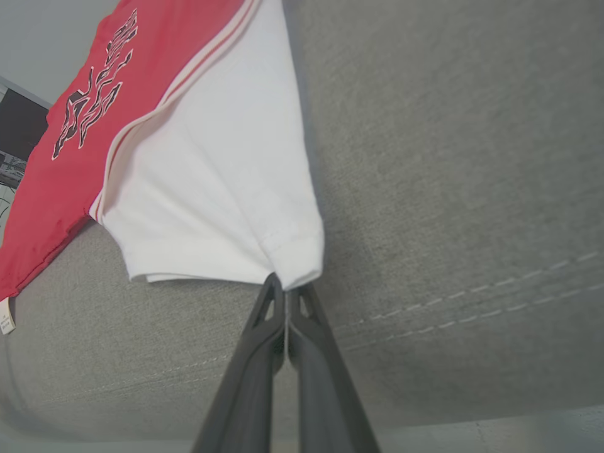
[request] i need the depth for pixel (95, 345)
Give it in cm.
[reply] 17.6 cm
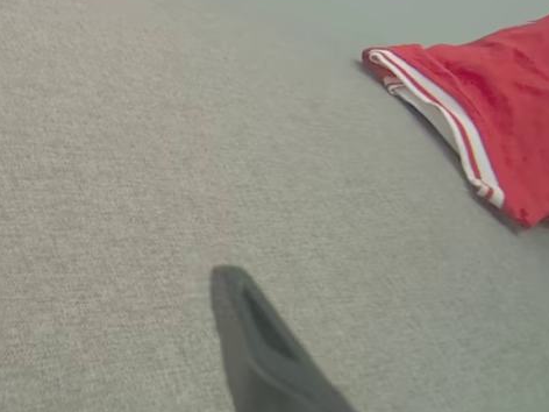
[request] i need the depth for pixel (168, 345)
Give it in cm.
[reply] 17.5 cm
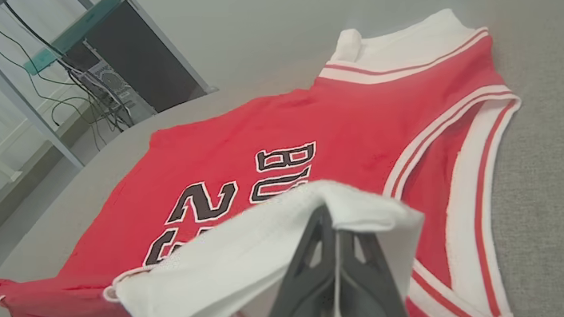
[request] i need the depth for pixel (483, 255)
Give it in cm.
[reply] 18.4 cm
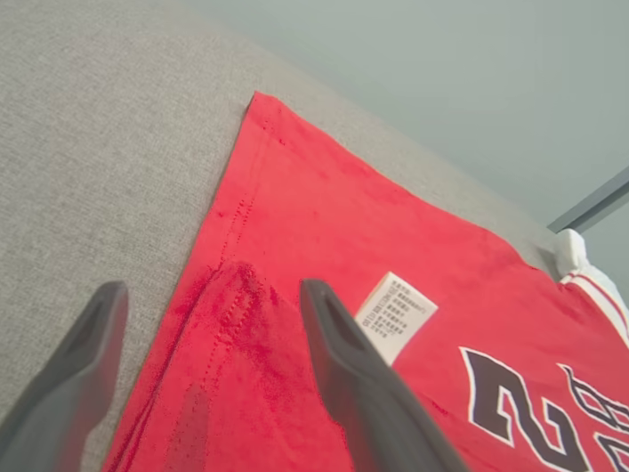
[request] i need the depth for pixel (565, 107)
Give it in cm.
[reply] 73.9 cm
